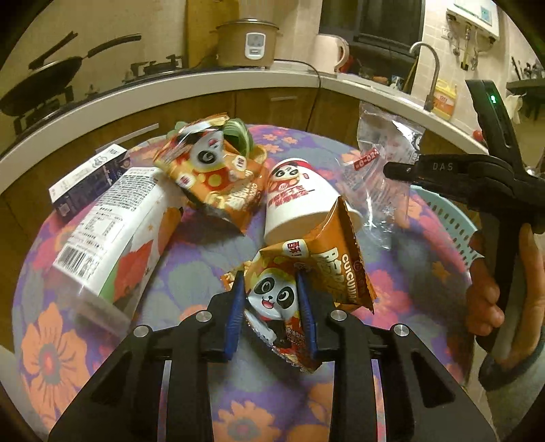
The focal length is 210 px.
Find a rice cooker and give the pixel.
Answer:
(247, 43)

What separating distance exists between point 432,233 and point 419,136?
0.12 m

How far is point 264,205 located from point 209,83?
1.212 feet

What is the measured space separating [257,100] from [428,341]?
648mm

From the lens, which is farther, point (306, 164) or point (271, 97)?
point (271, 97)

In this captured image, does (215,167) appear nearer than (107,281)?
No

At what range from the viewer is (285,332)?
0.328 ft

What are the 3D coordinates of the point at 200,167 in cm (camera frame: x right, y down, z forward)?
(-5.5, -4.5, 15.1)

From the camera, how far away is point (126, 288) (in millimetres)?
106

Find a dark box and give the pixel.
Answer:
(88,180)

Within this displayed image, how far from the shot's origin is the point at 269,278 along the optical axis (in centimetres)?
11.3

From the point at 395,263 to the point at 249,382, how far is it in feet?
0.54

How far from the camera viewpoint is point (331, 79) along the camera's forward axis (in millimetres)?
665

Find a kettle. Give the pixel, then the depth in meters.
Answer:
(330,53), 0.734 meters

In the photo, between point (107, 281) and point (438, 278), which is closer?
point (107, 281)

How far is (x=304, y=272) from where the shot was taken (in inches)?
4.30

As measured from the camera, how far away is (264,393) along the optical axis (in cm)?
10.0

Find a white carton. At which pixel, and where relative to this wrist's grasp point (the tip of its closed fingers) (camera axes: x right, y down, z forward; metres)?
[109, 231], offset (-0.101, -0.031, -0.029)

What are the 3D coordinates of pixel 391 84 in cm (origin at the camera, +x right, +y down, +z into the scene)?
(73.3, -87.1, 92.4)

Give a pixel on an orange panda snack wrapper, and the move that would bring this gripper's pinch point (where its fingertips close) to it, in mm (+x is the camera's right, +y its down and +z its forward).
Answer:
(316, 272), offset (24, -10, -22)

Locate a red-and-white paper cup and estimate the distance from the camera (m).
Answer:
(299,201), 0.148 m

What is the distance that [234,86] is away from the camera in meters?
0.44

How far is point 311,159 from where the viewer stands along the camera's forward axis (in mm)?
299
